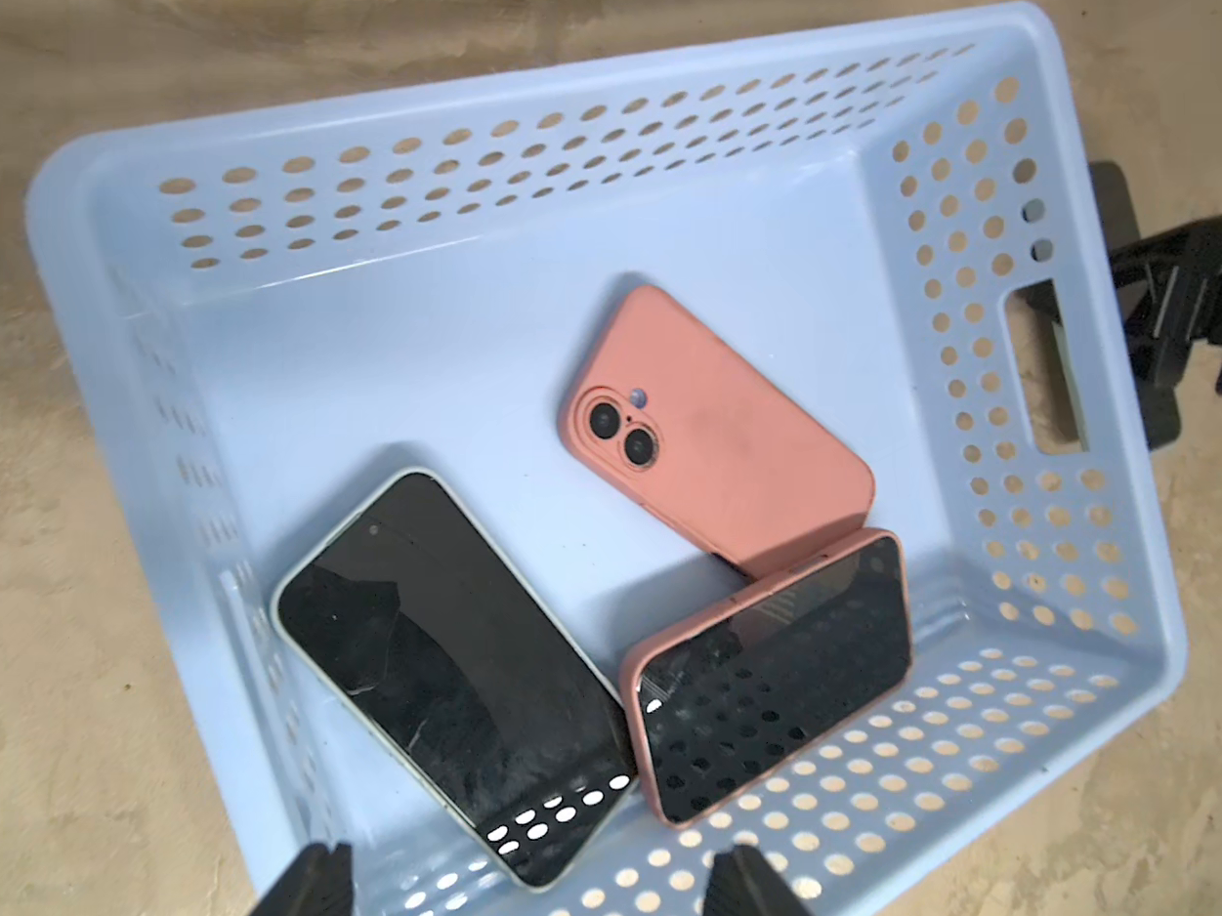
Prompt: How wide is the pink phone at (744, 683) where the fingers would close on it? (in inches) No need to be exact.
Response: 3

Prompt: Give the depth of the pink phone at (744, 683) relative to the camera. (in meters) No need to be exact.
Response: 0.26

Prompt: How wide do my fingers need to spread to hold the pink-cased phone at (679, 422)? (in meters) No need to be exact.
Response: 0.07

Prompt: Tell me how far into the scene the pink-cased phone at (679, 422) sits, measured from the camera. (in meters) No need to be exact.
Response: 0.26

